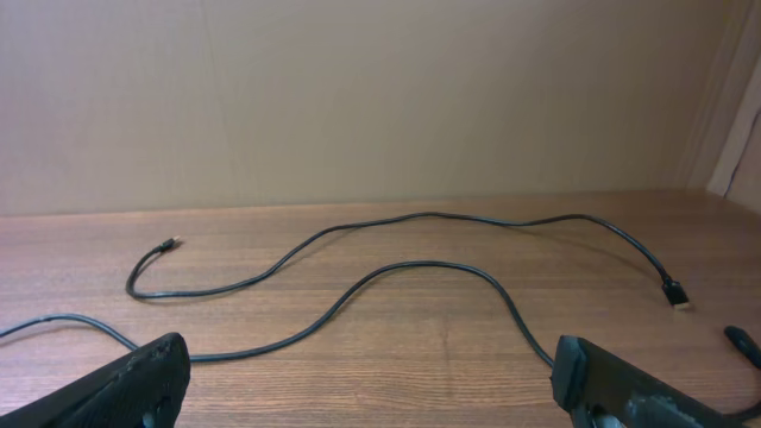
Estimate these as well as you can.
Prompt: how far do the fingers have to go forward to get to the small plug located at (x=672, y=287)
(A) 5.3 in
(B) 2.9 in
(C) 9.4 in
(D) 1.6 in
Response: C

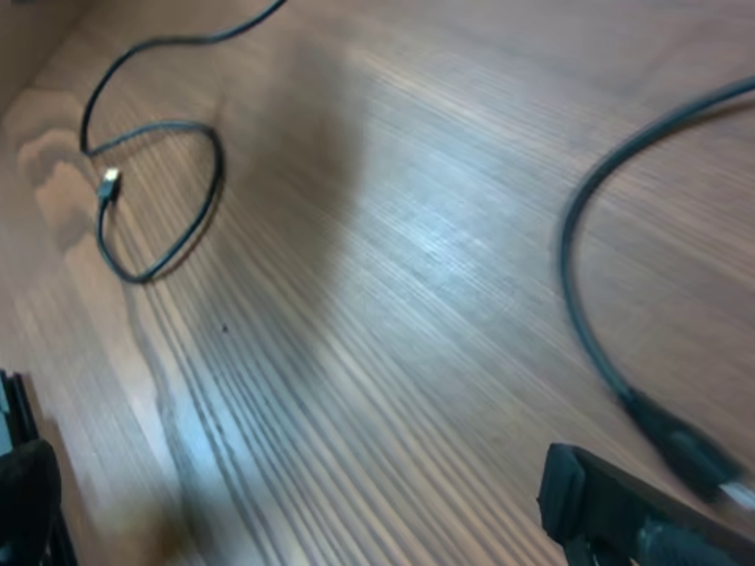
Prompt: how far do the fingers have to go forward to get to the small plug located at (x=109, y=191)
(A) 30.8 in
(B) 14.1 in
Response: B

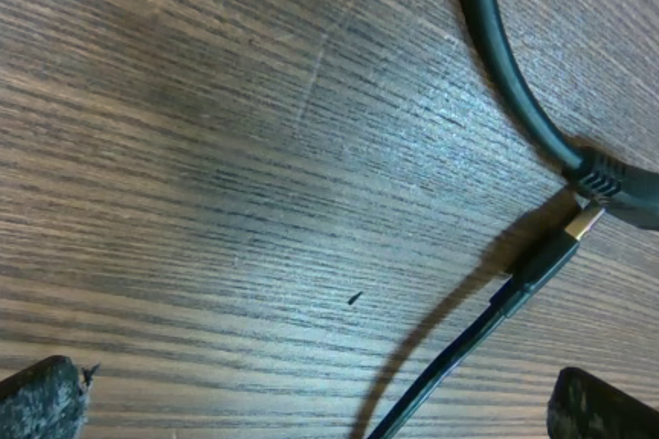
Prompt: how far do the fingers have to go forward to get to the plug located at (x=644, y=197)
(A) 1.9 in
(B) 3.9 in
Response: A

